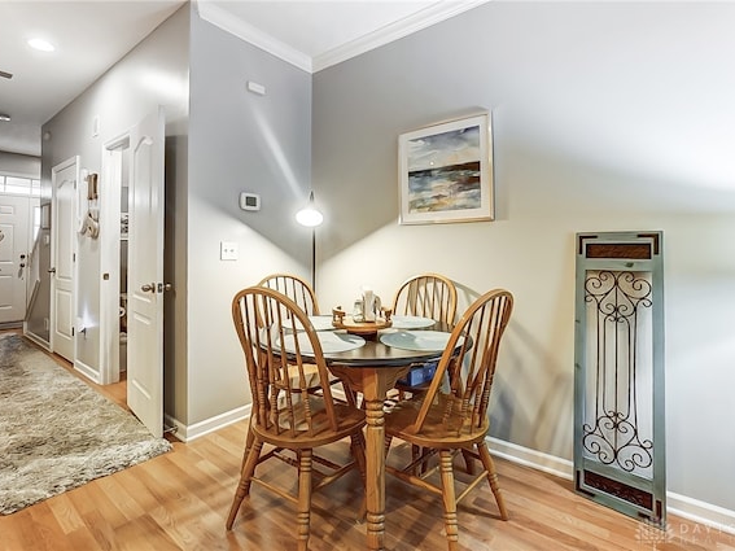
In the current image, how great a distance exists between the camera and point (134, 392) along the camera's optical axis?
275cm

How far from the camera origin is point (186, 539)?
1.56 m

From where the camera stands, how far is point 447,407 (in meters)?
1.64

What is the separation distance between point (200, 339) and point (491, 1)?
8.76ft

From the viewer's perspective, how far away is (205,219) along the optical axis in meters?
2.53

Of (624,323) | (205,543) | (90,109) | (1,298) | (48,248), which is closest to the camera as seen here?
(205,543)

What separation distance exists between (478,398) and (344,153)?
2.11 m

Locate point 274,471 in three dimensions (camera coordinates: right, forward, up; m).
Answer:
(-0.49, 2.06, -1.02)

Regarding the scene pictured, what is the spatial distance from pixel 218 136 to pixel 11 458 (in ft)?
7.19

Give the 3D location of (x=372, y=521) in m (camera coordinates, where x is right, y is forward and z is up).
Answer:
(0.02, 1.48, -0.93)

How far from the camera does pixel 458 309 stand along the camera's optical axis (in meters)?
2.44

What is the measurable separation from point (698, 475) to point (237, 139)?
3.11 metres

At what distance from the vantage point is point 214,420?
258 centimetres

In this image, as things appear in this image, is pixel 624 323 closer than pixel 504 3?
Yes

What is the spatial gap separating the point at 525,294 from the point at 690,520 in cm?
118

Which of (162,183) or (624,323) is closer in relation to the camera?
(624,323)

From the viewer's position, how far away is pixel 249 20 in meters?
2.64

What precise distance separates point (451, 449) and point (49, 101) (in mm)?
5128

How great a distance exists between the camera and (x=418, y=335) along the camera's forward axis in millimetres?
1866

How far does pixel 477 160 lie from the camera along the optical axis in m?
2.33

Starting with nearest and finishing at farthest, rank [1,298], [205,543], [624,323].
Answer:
[205,543], [624,323], [1,298]

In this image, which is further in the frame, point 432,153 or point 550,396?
point 432,153

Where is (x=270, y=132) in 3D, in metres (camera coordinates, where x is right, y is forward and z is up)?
(-0.73, 2.95, 1.07)
